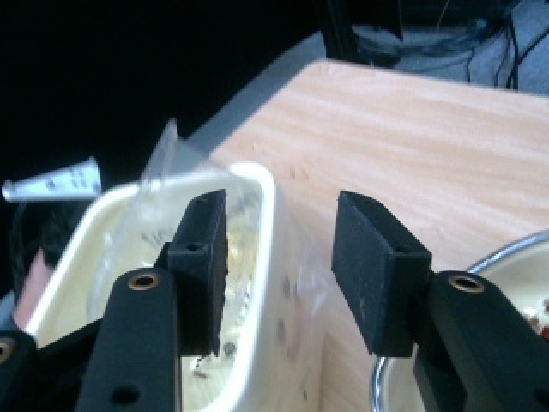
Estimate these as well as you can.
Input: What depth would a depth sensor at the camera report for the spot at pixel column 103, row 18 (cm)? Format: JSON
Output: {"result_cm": 95.3}
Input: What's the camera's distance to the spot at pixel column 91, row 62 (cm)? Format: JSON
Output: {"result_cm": 97.4}
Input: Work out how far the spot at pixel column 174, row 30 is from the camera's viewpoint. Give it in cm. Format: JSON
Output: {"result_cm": 110.9}
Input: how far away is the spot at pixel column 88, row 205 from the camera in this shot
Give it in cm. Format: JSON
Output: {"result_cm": 30.2}
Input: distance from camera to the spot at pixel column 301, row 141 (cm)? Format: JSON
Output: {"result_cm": 46.9}
